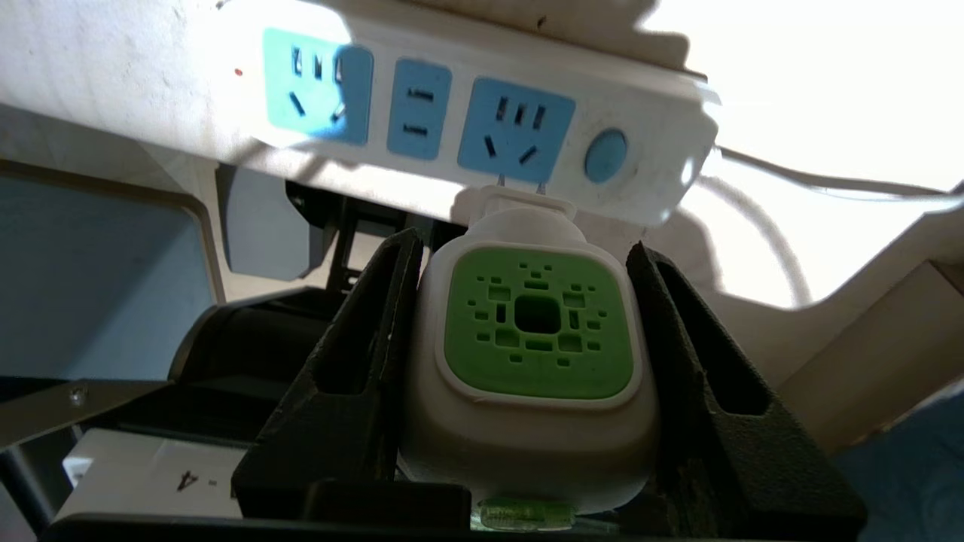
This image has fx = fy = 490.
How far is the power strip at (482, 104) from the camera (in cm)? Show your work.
Actual size: about 16.8 cm
Edges: (221, 49), (708, 153)
Size in pixels = sqrt((708 - 221)^2 + (153 - 49)^2) = 498 px
Distance = focal length * actual size / size in pixels = 490 * 16.8 / 498 = 16.5 cm
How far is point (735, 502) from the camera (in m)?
0.062
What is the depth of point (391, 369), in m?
0.079
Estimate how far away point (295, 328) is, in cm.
42.6
